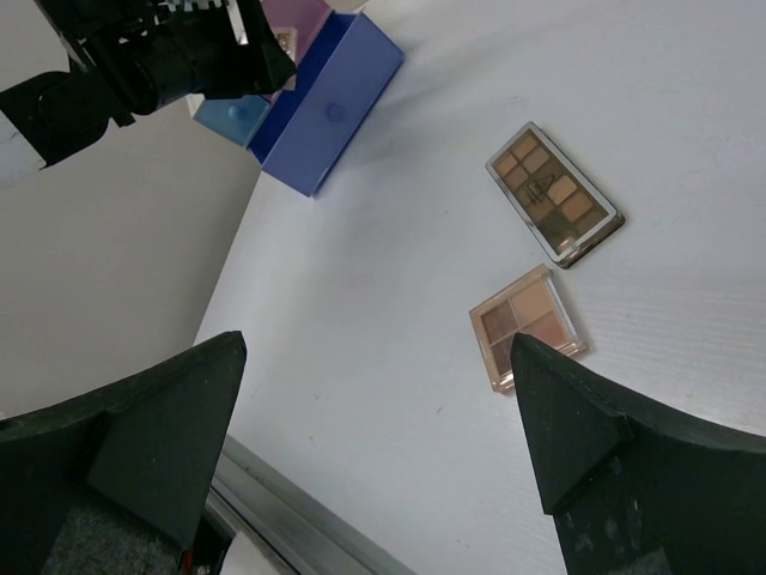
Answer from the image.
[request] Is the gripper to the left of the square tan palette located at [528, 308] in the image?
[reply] Yes.
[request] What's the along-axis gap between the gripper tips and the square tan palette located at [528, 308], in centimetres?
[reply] About 11.4 centimetres.
